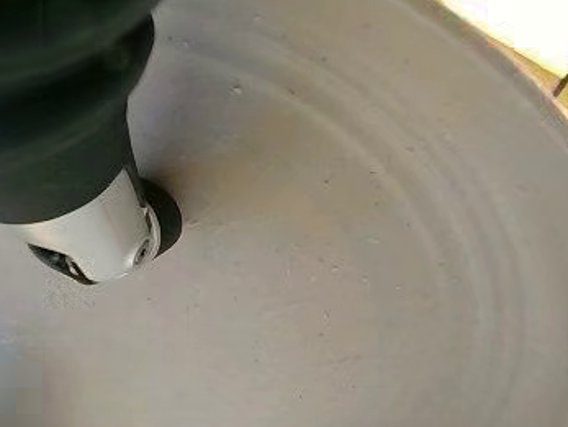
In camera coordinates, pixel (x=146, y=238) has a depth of 124 mm.
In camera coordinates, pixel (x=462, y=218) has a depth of 116 mm.
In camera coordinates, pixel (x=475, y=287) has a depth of 124 mm.
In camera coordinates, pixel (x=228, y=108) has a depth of 116 mm.
